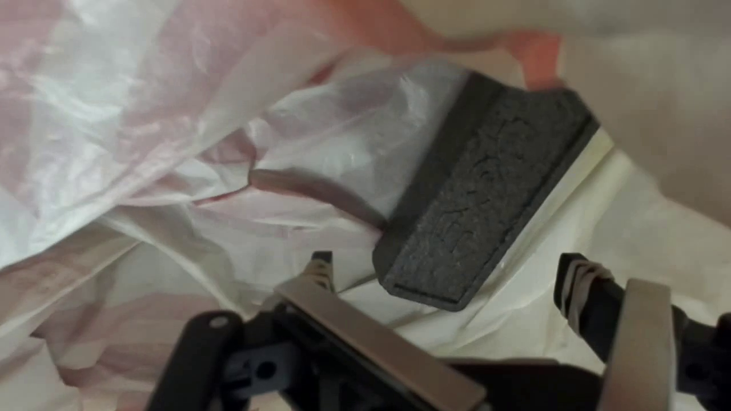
**Question:** How far is pixel [642, 365] away from pixel [42, 158]? Give it in inches.
**Answer:** ~7.2 inches

**Question:** What distance is pixel [582, 226] from the camera at? Give it in inches.
**Answer:** ~9.7 inches

**Question:** Please verify whether the lens is less than 8 inches from pixel [42, 158].
**Answer:** yes

**Question:** Which is nearer to the camera, would you say: pixel [76, 188] or pixel [209, 224]?
**Answer:** pixel [76, 188]

**Question:** camera to pixel [256, 79] distance pls
Give it in inches.
**Answer:** ~6.0 inches

